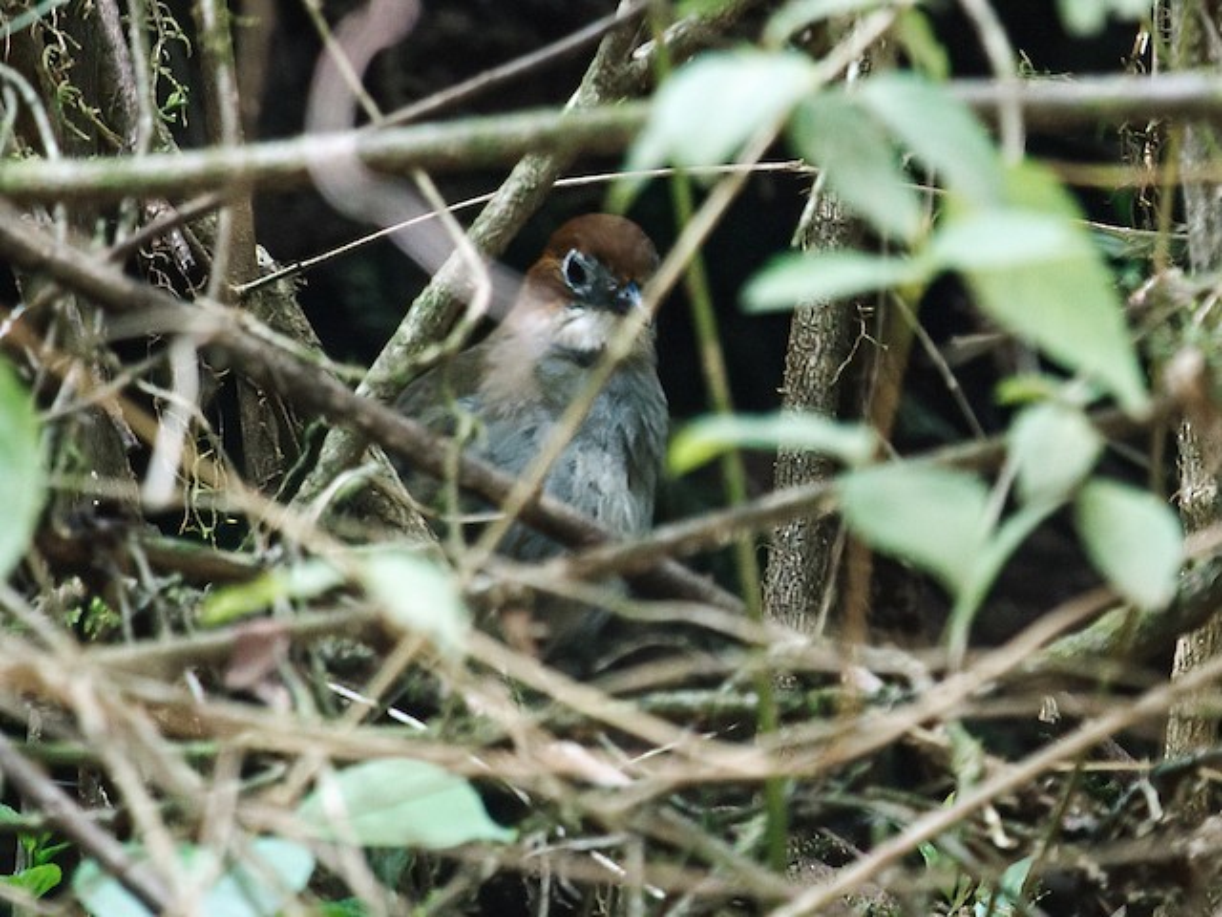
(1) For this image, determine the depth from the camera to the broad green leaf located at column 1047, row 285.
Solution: Approx. 70.9 cm
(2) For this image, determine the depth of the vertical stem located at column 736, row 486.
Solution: Approx. 80.0 cm
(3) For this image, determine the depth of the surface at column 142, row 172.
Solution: Approx. 79.1 cm
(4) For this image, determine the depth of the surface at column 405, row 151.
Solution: Approx. 78.2 cm
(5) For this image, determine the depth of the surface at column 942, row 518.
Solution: Approx. 72.4 cm
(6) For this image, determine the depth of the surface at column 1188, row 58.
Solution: Approx. 91.4 cm
